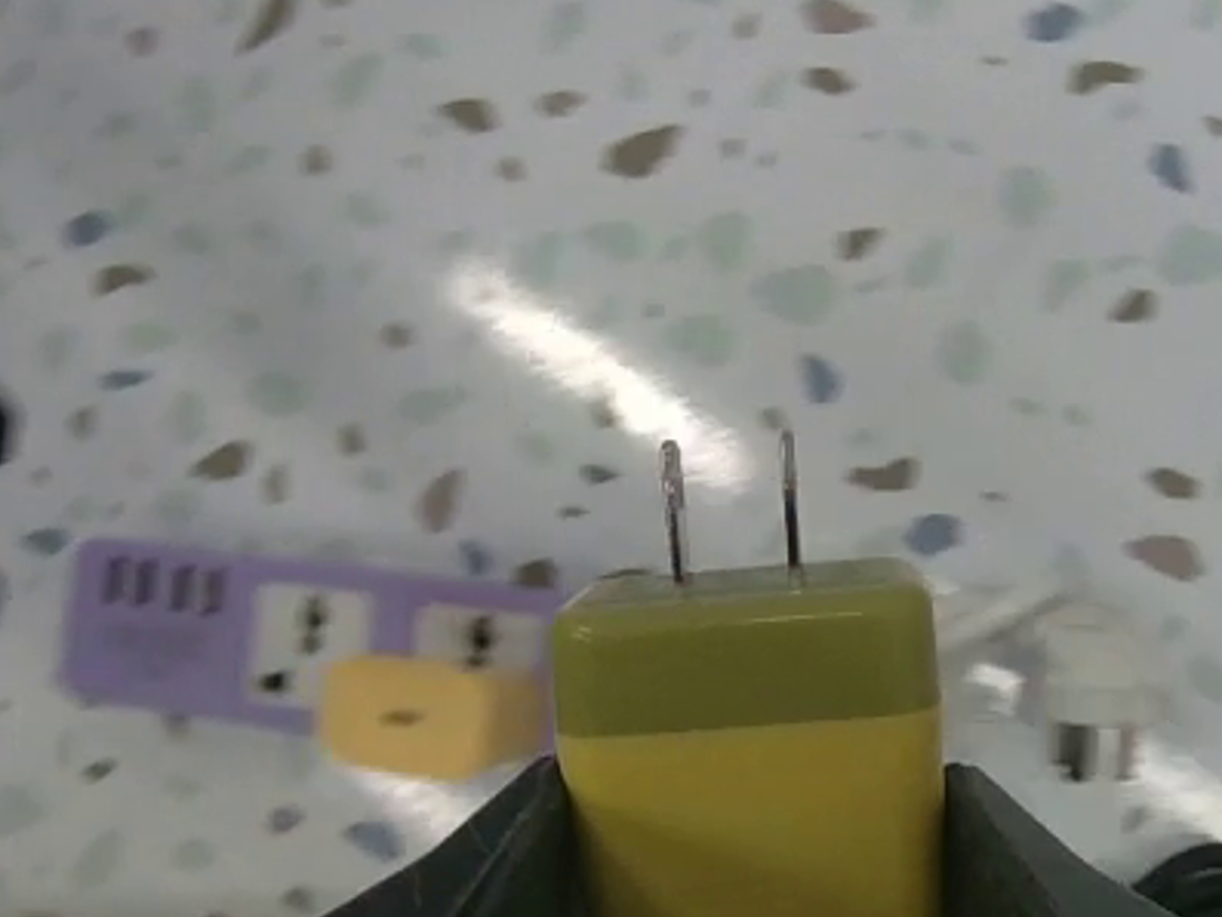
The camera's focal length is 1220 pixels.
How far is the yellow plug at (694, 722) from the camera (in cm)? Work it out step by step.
Physical span ≈ 3.9 cm
Opposite edges: (559, 732), (937, 705)
Span in the image = √((937 − 559)² + (732 − 705)²) = 379 px
Depth = focal length × physical span ÷ span in the image = 1220 × 3.9 ÷ 379 = 12.6 cm
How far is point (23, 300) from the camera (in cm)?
39.7
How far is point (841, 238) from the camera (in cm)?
36.1
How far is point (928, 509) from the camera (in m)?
0.350
